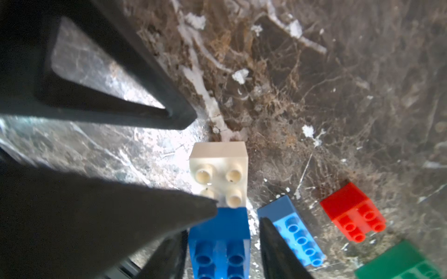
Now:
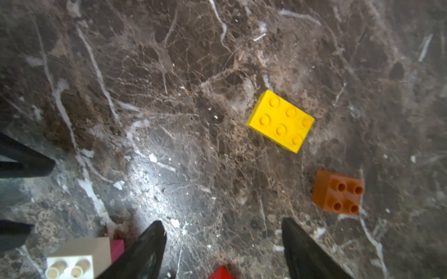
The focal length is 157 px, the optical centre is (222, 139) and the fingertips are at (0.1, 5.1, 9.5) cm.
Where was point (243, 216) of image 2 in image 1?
[402, 124]
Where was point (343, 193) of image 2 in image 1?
out of view
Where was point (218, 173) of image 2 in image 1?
[391, 58]
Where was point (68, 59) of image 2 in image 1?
out of view
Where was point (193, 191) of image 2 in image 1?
[342, 87]
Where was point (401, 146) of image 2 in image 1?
out of view
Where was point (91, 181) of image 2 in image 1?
[201, 70]
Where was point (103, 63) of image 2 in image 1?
out of view
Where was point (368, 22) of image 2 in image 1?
out of view
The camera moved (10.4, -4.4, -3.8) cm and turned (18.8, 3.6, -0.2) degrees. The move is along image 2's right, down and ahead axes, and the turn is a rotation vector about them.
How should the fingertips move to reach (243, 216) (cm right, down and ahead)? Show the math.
In image 1: (402, 124)
Lens distortion: small
Corrected for the turn = (402, 124) rotated by (-18.8, -3.6, 0.2) degrees = (384, 176)
Shift in x = 384 − 243 = 141 px
Pixels from centre = 384 − 222 = 162 px
Depth = (focal length × move right − pixels from centre × move ahead) / shift = (157 × 10.4 − 162 × (-3.8)) / 141 = (1632.8 − (-615.6)) / 141 = 2248.4 / 141 = 15.9 cm
Right of the camera ≈ 2.1 cm
Down from the camera ≈ 7.4 cm
From the fingertips = (right, down, depth) − fingertips = (2.1, 7.4, 15.9) − (0.1, 5.1, 9.5) = (2.0, 2.3, 6.4) cm
Between the fingers? no
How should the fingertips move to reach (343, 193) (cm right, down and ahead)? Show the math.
In image 1: out of view, so can't triangulate
Depth by eye ≈ 14.0 cm
Right of the camera ≈ 10.8 cm
Down from the camera ≈ 4.6 cm
From the fingertips = (right, down, depth) − fingertips = (10.8, 4.6, 14.0) − (0.1, 5.1, 9.5) = (10.7, -0.5, 4.5) cm
Between the fingers? no
